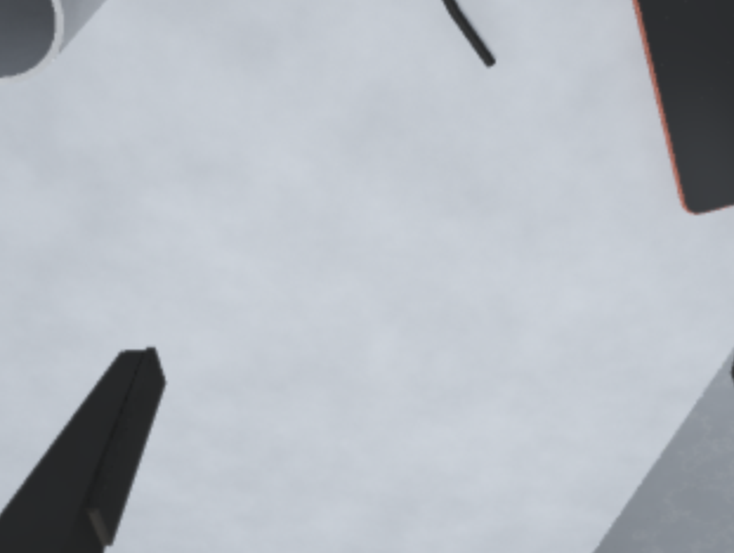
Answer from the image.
Q: Is the phone at (728, 64) less than 75 cm away from where the picture was taken? Yes or no?
A: Yes
Q: Is the spot at (680, 518) more distant from the camera than 400 cm? Yes or no?
A: No
Q: Using depth, how far is the phone at (728, 64) from the spot at (423, 336)? Answer in a sentence.
A: They're about 25 cm apart.
Q: Guess how far the spot at (27, 343) is from the lens. Tell me briefly.
A: 60 cm or so.
Q: So how far away from us is the spot at (48, 15) in this picture? Tell me briefly.
A: 39 cm, roughly.
Q: What's the camera's distance to the spot at (227, 216)? Answer in a sentence.
A: It's 51 cm away.
